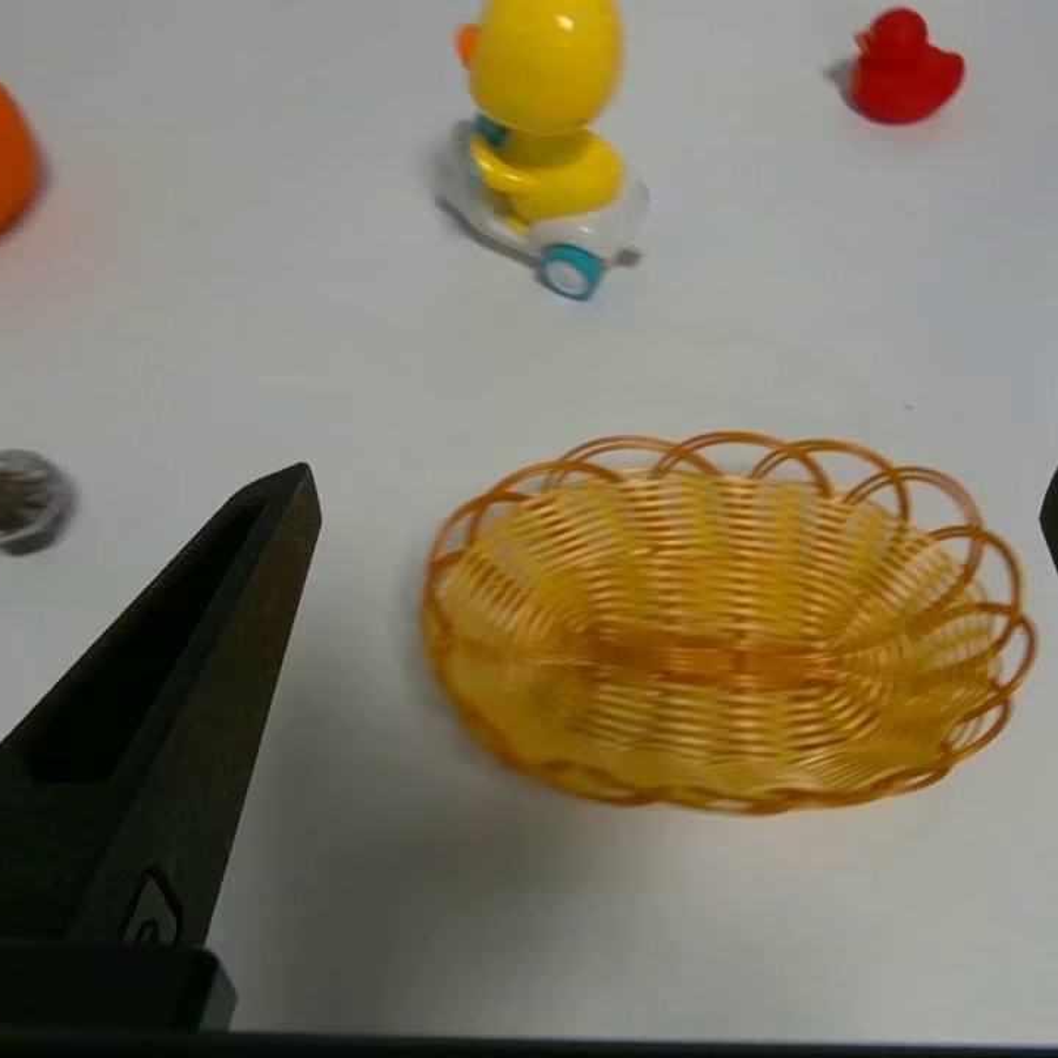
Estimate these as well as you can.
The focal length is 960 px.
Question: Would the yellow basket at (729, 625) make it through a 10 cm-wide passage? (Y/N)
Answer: N

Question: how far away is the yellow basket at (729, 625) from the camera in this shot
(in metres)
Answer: The camera is 0.314 m from the yellow basket at (729, 625).

